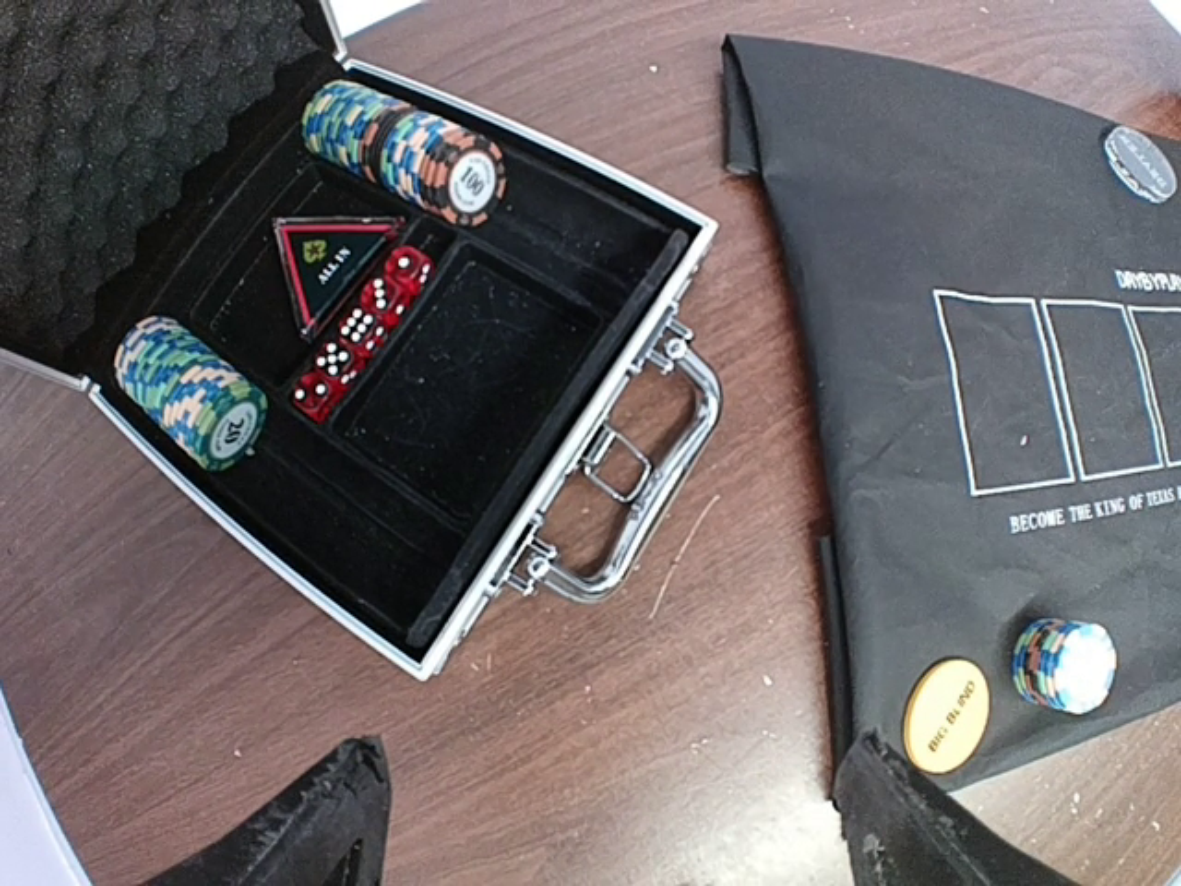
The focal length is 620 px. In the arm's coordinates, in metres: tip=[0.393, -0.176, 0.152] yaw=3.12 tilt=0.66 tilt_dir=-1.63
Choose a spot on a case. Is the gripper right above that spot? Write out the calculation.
Case: at (399, 512)
Where the gripper would land: (610, 676)
Error right in the image ≈ -0.082 m
Error up in the image ≈ 0.062 m
Image right, in the arm's axes = (cos(yaw), sin(yaw)) = (cos(3.12), sin(3.12)) = (-1.000, 0.022)
Image up, in the arm's axes = (-sin(yaw), cos(yaw)) = (-0.022, -1.000)
Move = error right × image right + error up × image up = -0.082 × (-1.000, 0.022) + 0.062 × (-0.022, -1.000) = (0.081, -0.064) m
Goal = tip + move = (0.393, -0.176) + (0.081, -0.064) = (0.474, -0.240) m
Distance to move = √(0.081² + (-0.064)²) = 0.103 m
Lined up (within 0.02 m)? 0.103 ≥ 0.02, so no
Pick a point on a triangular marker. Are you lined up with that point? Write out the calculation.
Triangular marker: at (325, 253)
Where the gripper would land: (610, 676)
Error right in the image ≈ -0.127 m
Error up in the image ≈ 0.176 m
Image right, in the arm's axes = (cos(yaw), sin(yaw)) = (cos(3.12), sin(3.12)) = (-1.000, 0.022)
Image up, in the arm's axes = (-sin(yaw), cos(yaw)) = (-0.022, -1.000)
Move = error right × image right + error up × image up = -0.127 × (-1.000, 0.022) + 0.176 × (-0.022, -1.000) = (0.123, -0.179) m
Goal = tip + move = (0.393, -0.176) + (0.123, -0.179) = (0.516, -0.355) m
Distance to move = √(0.123² + (-0.179)²) = 0.217 m
Lined up (within 0.02 m)? 0.217 ≥ 0.02, so no
